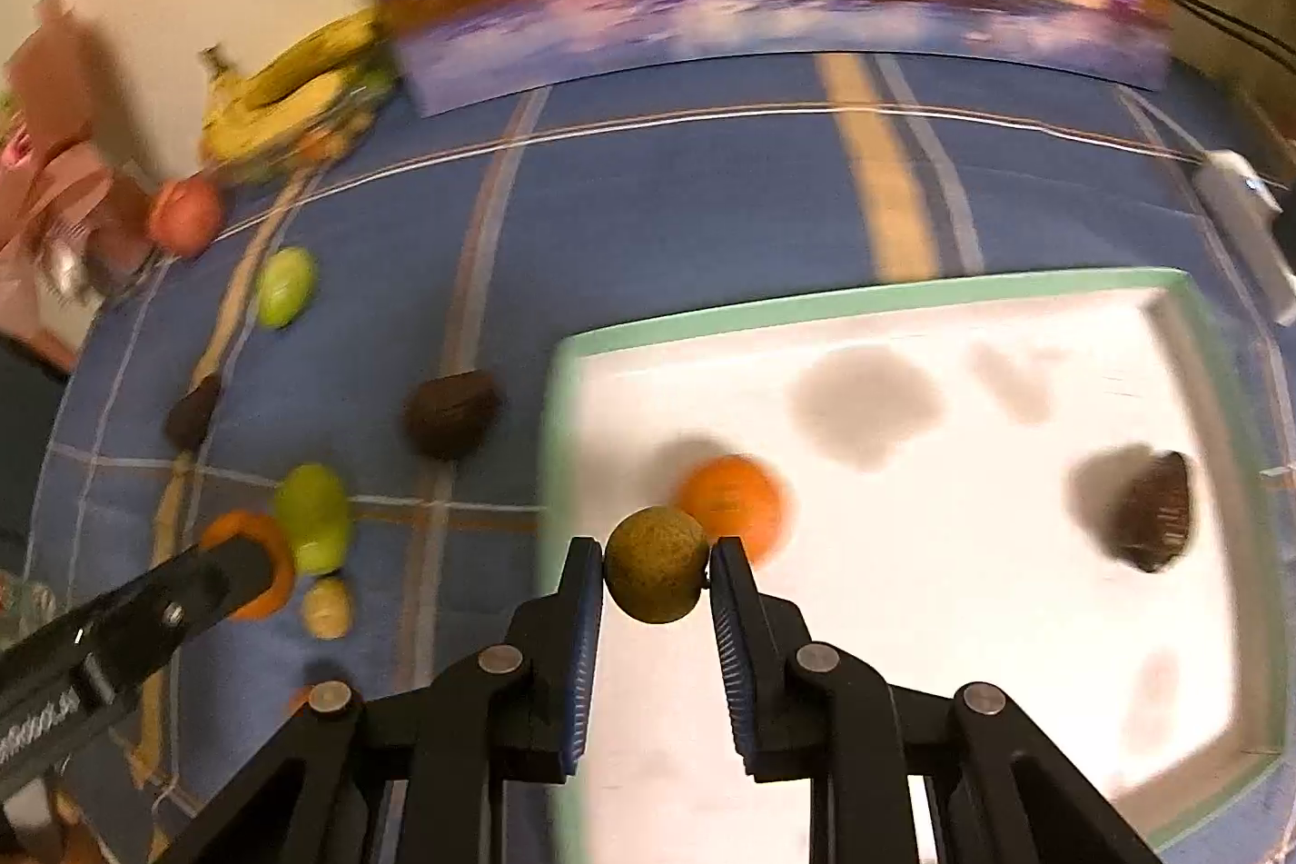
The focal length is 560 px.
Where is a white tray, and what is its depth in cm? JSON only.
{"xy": [952, 436], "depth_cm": 18.8}
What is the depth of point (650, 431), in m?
0.214
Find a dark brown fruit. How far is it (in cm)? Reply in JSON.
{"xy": [452, 412], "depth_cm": 21.4}
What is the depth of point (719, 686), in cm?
17.1
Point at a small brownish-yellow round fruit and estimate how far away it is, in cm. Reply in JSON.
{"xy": [659, 547], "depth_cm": 11.1}
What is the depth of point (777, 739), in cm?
6.5
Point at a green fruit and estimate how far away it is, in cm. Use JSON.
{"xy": [311, 506], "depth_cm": 20.3}
